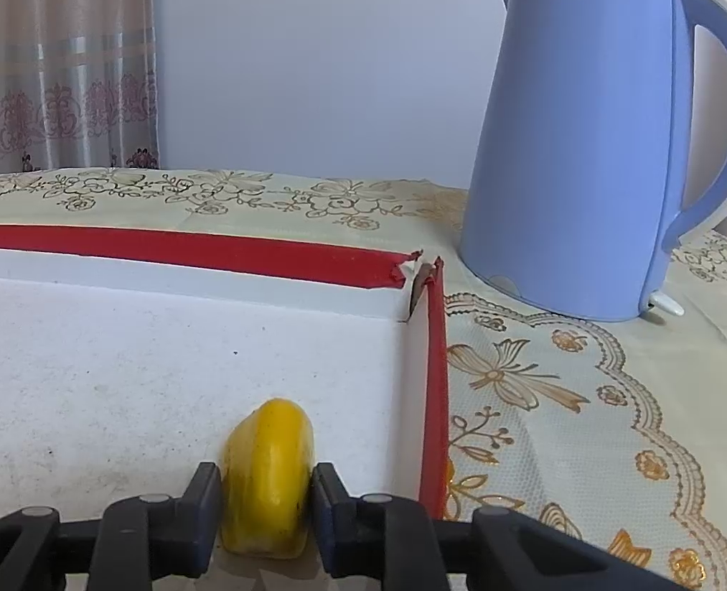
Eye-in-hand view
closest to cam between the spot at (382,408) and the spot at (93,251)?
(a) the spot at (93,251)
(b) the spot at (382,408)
b
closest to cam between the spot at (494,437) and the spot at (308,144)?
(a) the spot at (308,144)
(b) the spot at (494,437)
b
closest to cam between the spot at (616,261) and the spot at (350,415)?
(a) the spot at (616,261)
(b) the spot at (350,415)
b
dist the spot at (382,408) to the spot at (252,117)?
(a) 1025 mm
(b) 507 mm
a
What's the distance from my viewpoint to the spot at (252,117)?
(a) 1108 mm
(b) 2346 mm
a
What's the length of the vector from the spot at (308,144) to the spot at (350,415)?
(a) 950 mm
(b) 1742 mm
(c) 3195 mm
a
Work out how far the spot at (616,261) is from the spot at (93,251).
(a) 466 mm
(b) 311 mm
b
